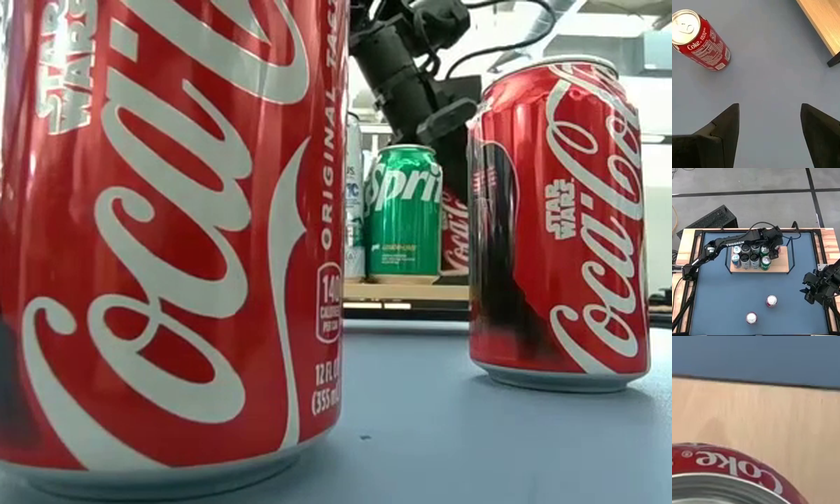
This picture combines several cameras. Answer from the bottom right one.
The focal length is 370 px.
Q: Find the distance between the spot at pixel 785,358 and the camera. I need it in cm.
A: 29.2 cm.
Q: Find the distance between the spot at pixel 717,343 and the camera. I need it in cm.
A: 29.0 cm.
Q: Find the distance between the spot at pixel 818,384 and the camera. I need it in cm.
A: 28.8 cm.
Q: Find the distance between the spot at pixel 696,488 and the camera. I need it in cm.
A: 7.5 cm.
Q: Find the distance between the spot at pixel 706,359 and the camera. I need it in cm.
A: 28.4 cm.
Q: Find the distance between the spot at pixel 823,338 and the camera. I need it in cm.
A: 30.1 cm.
